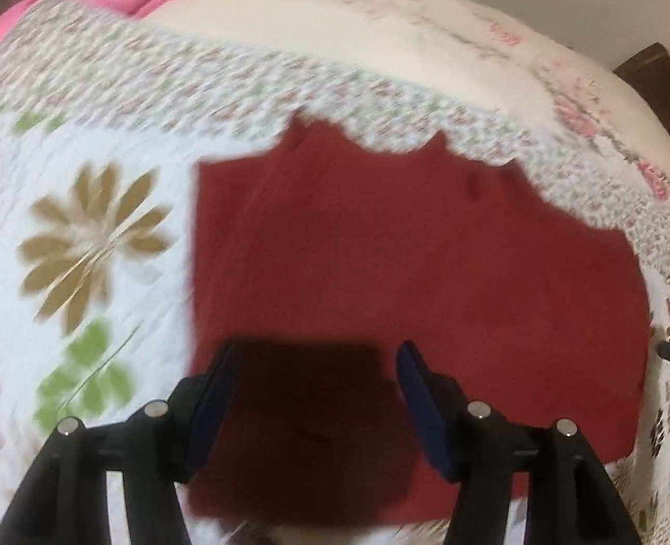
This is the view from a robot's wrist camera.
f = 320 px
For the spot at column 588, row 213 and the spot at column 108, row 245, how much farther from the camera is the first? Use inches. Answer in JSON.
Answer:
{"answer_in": 5.2}
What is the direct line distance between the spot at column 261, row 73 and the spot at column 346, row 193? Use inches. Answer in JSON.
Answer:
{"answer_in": 6.8}
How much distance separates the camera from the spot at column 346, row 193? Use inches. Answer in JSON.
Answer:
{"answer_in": 9.2}
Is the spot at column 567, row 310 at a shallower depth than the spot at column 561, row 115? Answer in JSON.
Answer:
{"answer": true}
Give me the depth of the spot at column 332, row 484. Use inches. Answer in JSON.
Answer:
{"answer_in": 6.9}
